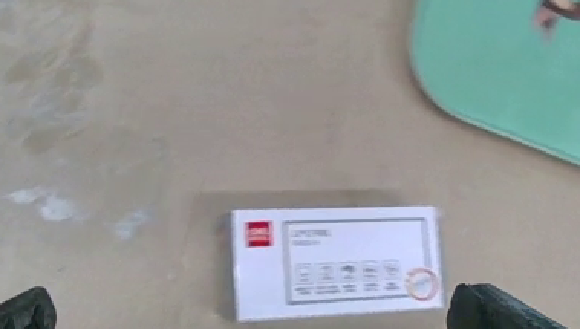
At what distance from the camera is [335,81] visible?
1.276 feet

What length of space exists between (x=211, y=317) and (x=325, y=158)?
0.358 ft

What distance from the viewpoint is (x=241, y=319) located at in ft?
1.03

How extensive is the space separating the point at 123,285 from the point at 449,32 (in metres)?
0.25

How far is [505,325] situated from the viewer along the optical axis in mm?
126

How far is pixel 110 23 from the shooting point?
1.176ft

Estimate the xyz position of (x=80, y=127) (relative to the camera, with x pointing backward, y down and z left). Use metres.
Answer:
(-0.343, -0.019, 0.109)

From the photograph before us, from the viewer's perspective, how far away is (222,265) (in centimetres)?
34.9

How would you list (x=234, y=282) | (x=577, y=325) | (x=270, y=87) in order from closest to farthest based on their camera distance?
(x=234, y=282)
(x=270, y=87)
(x=577, y=325)

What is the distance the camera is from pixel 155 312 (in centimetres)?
33.6

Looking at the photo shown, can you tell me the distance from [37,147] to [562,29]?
1.104 feet

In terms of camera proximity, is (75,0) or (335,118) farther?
(335,118)

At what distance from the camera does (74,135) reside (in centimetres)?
34.2

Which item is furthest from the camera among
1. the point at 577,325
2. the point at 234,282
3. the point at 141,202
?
the point at 577,325

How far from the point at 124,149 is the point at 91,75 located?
4.3cm

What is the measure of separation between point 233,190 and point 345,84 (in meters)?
0.09

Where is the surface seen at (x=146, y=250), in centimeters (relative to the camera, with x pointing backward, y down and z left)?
(-34.1, 4.5, 7.5)

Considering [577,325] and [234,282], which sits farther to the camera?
[577,325]

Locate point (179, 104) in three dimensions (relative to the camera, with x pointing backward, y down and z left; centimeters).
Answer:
(-36.0, -3.2, 6.0)

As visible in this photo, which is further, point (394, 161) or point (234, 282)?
point (394, 161)

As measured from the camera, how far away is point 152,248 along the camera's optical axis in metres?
0.34

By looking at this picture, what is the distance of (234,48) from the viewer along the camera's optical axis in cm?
37.5

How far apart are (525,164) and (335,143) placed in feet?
0.42
